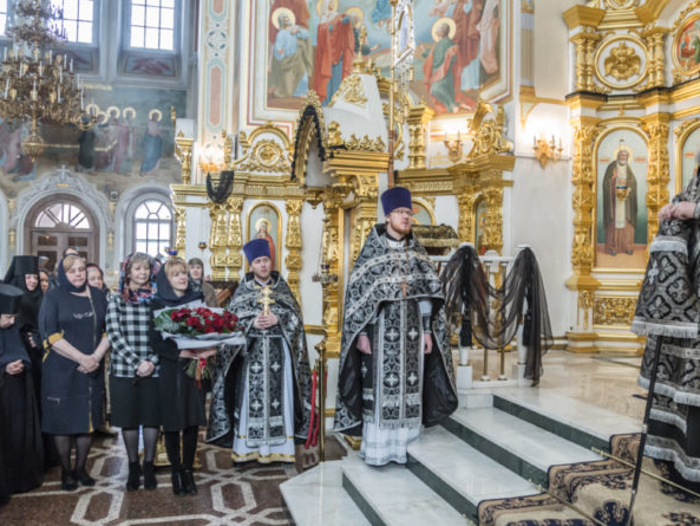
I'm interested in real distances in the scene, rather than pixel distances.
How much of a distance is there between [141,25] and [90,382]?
19.0m

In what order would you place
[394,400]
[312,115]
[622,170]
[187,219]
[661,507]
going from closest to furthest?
[661,507] < [394,400] < [312,115] < [622,170] < [187,219]

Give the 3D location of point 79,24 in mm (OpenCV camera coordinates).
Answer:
(-8487, -7514, 20973)

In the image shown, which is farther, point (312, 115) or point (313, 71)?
point (313, 71)

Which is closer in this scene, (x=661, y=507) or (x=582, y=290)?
(x=661, y=507)

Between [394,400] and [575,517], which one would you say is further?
[394,400]

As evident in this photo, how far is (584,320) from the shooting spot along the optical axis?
9980 mm

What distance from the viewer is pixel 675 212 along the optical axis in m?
3.05

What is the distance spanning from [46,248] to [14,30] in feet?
21.2

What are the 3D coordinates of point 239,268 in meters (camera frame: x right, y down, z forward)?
(-2.30, 0.12, 13.68)

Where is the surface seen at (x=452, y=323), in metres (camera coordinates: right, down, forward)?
(0.98, 0.57, 6.11)

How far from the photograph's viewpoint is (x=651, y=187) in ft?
31.2

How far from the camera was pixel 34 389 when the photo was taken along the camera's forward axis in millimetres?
5903

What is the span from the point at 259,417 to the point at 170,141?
646 inches

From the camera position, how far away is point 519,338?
6.40 meters

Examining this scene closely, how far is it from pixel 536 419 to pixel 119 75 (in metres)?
19.0

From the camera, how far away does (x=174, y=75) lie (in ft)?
68.9

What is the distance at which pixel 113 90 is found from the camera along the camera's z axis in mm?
20487

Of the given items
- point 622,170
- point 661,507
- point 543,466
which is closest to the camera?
point 661,507

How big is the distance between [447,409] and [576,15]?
746 centimetres

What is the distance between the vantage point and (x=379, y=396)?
4.98m

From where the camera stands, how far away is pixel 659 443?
3.21 m

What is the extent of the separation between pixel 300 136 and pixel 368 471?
368cm
